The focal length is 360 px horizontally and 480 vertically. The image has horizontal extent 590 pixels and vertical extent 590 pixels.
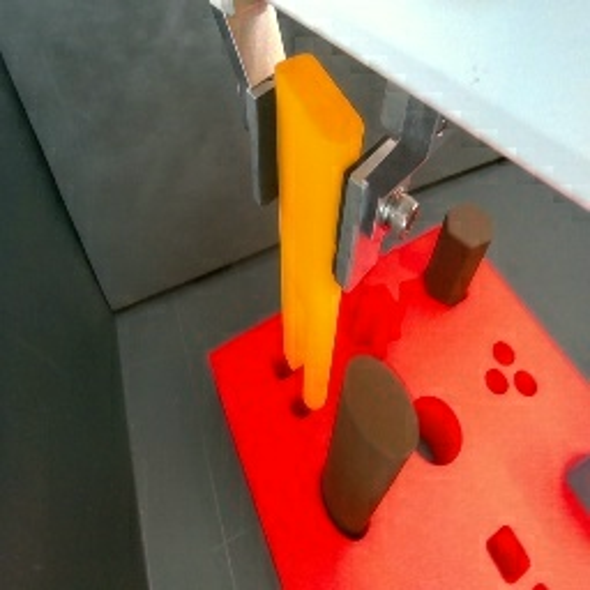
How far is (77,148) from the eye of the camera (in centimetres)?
30.2

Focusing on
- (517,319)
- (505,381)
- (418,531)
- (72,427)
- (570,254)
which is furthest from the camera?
(570,254)

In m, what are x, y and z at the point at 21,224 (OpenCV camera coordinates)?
(-0.185, -0.038, 0.248)

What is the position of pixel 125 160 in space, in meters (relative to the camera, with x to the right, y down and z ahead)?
(-0.143, -0.090, 0.315)

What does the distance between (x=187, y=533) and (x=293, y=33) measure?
333 millimetres

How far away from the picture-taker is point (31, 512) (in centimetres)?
17.8

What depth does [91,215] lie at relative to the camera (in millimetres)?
313

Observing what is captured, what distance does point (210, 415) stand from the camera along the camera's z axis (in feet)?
0.953

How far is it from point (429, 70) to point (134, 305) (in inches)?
12.61

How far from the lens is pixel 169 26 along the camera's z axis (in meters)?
0.309

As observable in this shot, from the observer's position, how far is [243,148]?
34.3 centimetres

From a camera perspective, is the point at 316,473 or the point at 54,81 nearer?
the point at 316,473

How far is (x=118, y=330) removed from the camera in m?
0.327

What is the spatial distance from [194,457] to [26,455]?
0.114 meters

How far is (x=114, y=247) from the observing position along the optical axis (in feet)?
1.056

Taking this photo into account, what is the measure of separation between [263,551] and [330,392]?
0.309 ft

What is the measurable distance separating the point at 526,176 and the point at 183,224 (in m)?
0.396

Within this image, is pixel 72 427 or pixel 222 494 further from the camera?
pixel 222 494

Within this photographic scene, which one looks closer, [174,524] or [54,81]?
[174,524]

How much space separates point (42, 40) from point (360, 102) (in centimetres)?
28.3

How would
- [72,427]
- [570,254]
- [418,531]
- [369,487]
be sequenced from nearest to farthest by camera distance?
[369,487] → [418,531] → [72,427] → [570,254]

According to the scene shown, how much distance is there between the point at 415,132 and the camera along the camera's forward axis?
100 millimetres

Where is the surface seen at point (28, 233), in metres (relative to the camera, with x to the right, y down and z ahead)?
(-0.184, -0.034, 0.253)
